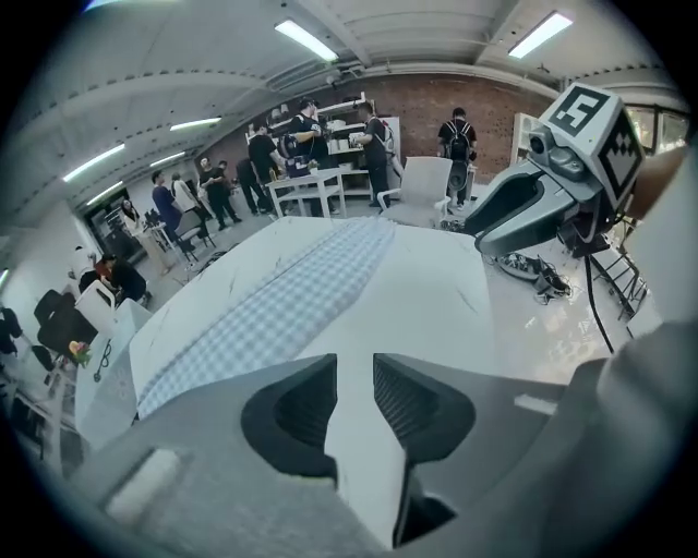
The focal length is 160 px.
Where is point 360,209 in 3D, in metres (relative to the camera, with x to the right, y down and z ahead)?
(0.141, -1.110, 2.755)

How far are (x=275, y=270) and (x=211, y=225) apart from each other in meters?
4.85

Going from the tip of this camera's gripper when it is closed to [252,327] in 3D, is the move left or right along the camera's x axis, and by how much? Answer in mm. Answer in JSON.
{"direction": "left", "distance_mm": 173}

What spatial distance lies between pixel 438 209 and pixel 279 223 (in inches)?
42.97

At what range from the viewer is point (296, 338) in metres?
0.23

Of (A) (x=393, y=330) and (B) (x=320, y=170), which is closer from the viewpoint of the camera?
(A) (x=393, y=330)

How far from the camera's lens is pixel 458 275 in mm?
283

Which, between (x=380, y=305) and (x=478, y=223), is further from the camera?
(x=380, y=305)

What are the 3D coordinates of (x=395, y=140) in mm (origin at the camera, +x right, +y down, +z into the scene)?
(741, -2307, 2334)

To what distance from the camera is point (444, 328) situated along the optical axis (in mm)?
208

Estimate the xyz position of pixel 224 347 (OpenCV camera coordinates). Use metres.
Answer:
(-0.206, 0.119, 0.212)

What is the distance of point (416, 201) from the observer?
1.45m

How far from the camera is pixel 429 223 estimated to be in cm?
120.1

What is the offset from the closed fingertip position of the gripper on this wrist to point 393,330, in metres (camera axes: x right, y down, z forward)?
(0.048, 0.026, 0.106)

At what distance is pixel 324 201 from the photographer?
5.441 ft

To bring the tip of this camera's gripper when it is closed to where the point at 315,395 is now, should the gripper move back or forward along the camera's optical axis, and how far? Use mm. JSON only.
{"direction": "back", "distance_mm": 33}

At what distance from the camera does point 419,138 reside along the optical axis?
8.091ft

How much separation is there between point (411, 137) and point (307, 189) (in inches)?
91.31

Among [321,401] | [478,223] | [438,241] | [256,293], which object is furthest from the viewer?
[438,241]

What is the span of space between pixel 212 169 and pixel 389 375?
4.76 metres

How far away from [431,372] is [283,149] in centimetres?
200.5

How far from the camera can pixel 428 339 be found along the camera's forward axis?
20.0cm

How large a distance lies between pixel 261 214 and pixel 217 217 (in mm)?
1097

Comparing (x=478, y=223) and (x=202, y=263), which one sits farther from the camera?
(x=202, y=263)

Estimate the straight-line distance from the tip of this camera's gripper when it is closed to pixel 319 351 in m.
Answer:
0.12

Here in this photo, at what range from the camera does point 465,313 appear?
8.67 inches

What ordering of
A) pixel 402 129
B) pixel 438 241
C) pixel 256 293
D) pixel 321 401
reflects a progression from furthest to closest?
pixel 402 129 > pixel 438 241 > pixel 256 293 > pixel 321 401
